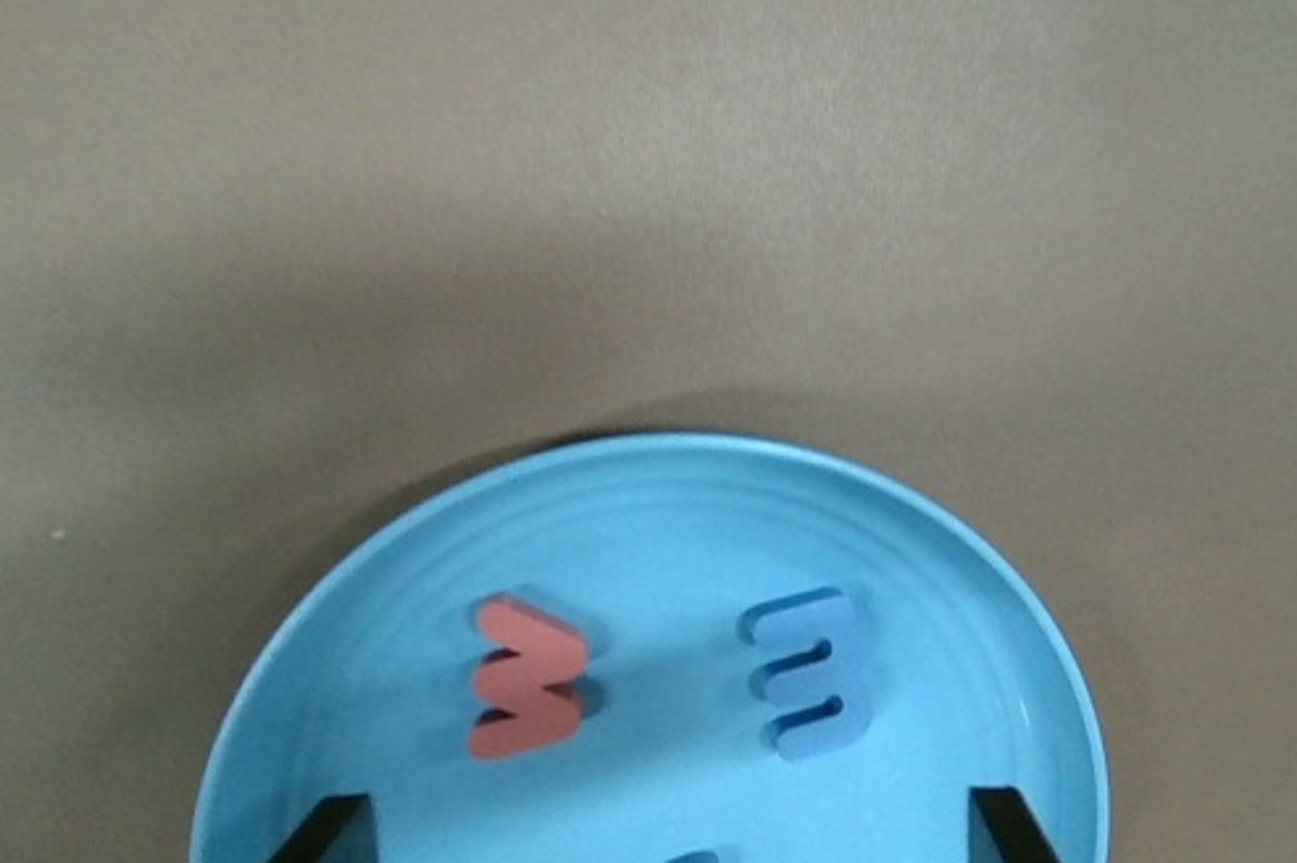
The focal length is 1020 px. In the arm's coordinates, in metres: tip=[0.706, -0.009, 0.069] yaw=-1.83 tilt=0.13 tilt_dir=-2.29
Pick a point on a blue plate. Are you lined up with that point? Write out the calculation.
Blue plate: pixel (645, 538)
Spot straight below the gripper: (655, 650)
Gap right in the image ≈ -0.001 m
Gap up in the image ≈ 0.027 m
Image right, in the arm's axes = (cos(yaw), sin(yaw)) = (cos(-1.83), sin(-1.83)) = (-0.256, -0.967)
Image up, in the arm's axes = (-sin(yaw), cos(yaw)) = (0.967, -0.256)
Move = gap right × image right + gap up × image up = -0.001 × (-0.256, -0.967) + 0.027 × (0.967, -0.256) = (0.026, -0.006) m
Target = tip + move = (0.706, -0.009) + (0.026, -0.006) = (0.732, -0.015) m
Distance to move = √(0.026² + (-0.006)²) = 0.027 m
Lined up (within 0.02 m)? 0.027 ≥ 0.02, so no
